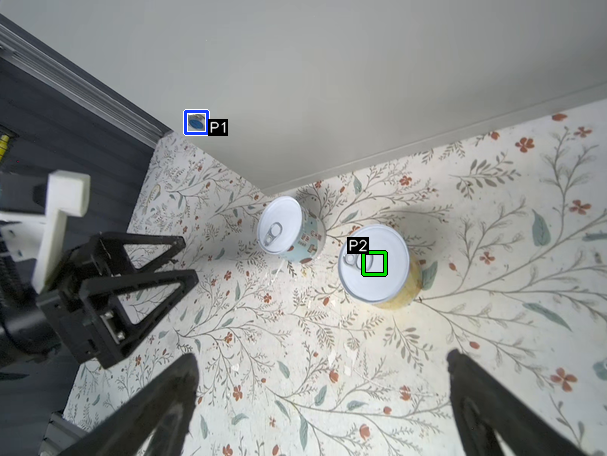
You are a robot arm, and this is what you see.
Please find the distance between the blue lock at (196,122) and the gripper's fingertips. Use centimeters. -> Approximately 30.4cm
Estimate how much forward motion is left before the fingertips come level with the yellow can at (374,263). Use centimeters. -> Approximately 14.7cm
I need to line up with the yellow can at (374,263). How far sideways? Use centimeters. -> 5.2cm to the right
